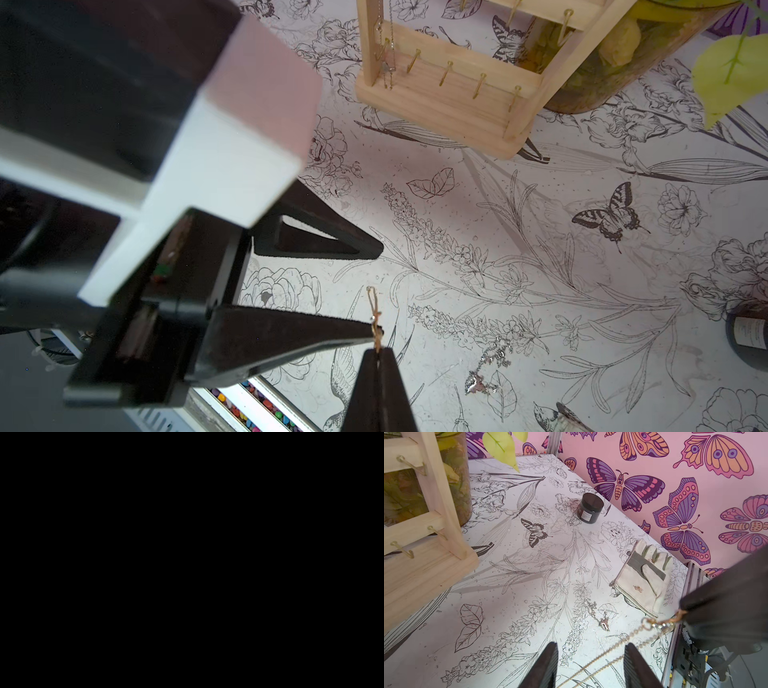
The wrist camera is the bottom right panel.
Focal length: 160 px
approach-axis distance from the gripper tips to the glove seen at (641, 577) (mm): 321
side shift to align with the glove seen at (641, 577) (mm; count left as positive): -138
